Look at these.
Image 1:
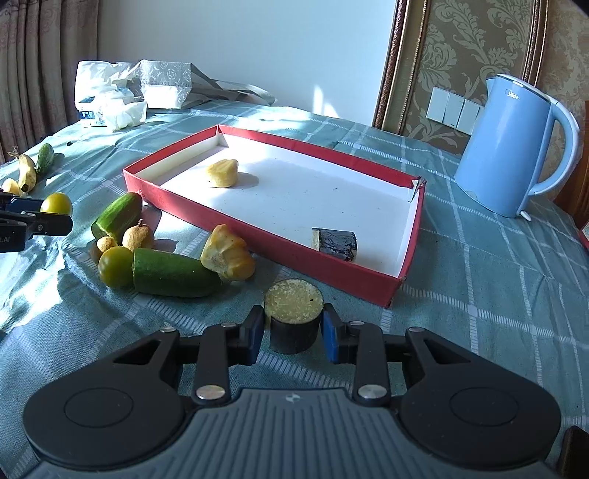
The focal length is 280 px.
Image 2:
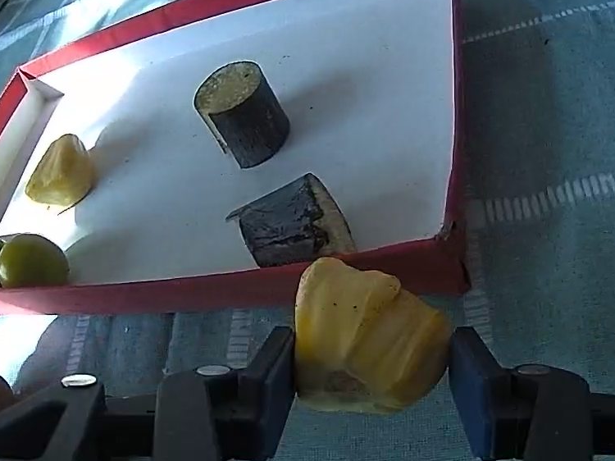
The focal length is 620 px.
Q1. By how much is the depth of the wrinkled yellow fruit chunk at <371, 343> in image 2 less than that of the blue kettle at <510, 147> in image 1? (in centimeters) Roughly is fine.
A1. 20 centimeters

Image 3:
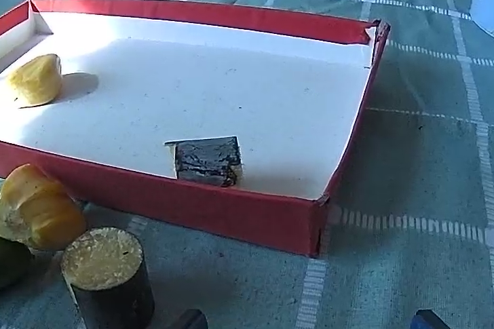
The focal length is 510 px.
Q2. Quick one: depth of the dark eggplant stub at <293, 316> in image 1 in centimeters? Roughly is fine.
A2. Approx. 13 centimeters

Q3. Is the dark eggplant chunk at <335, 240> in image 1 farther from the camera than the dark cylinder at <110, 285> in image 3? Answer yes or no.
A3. Yes

